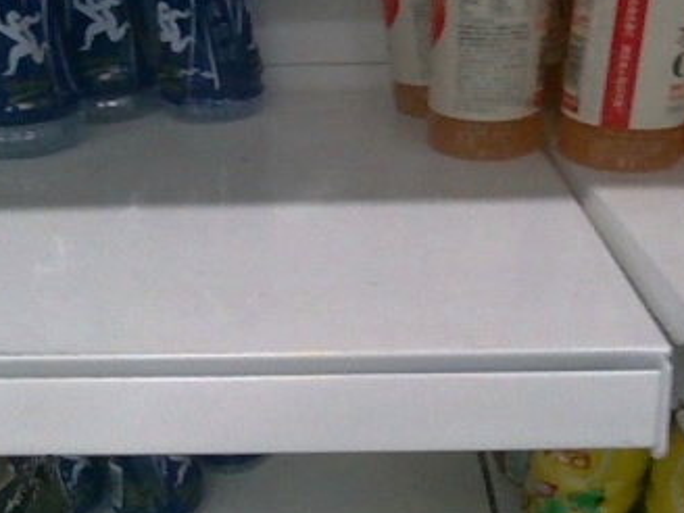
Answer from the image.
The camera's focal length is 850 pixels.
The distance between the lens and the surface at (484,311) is 0.317 m.
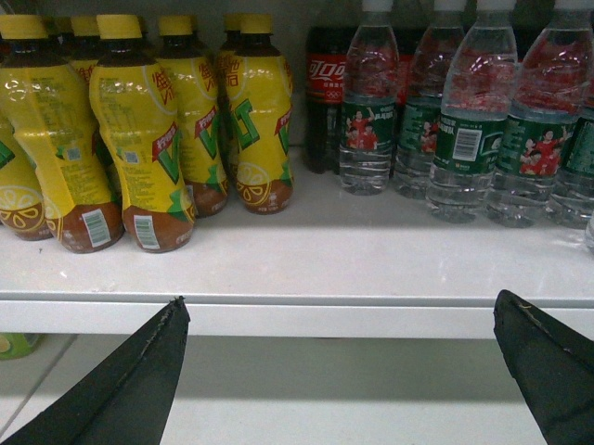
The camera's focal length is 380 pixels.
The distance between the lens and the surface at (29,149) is 0.310 m.
